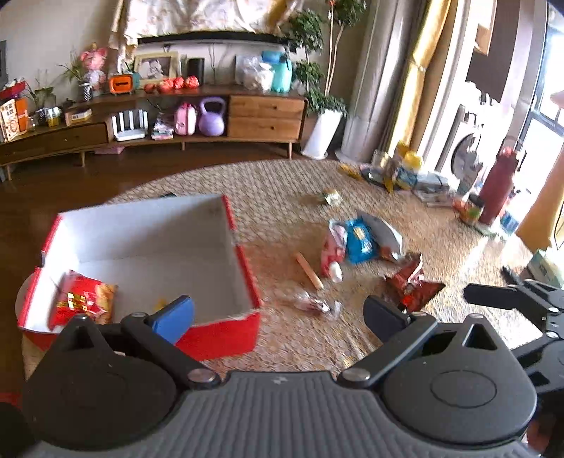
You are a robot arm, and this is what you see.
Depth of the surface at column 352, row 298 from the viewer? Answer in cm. 41.1 cm.
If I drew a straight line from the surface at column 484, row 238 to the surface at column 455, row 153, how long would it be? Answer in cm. 152.2 cm.
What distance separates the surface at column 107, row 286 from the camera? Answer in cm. 30.9 cm.
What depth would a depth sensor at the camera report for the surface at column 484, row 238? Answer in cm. 62.1 cm.
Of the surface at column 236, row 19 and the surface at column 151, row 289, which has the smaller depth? The surface at column 151, row 289.
